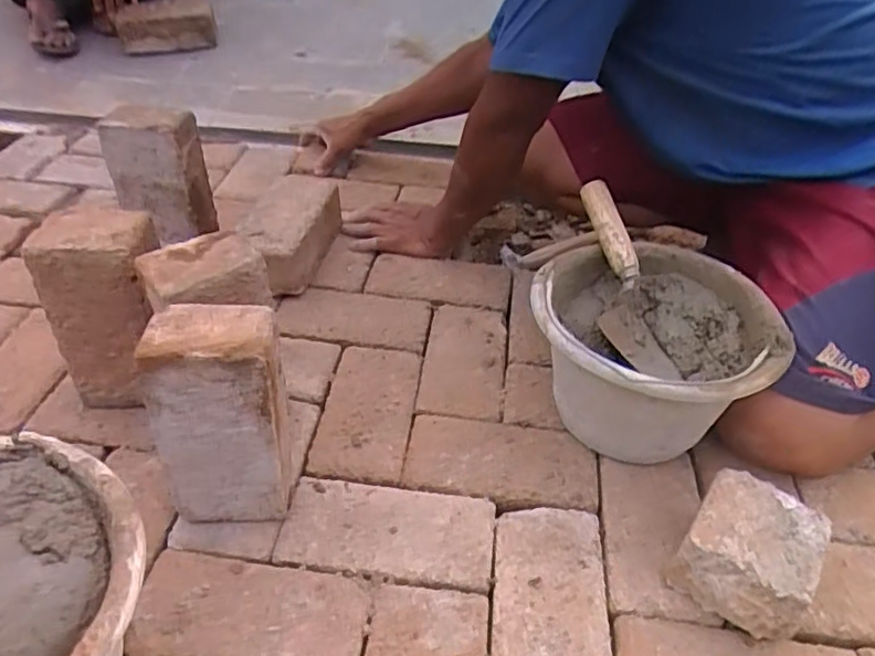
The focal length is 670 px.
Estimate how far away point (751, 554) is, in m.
0.56
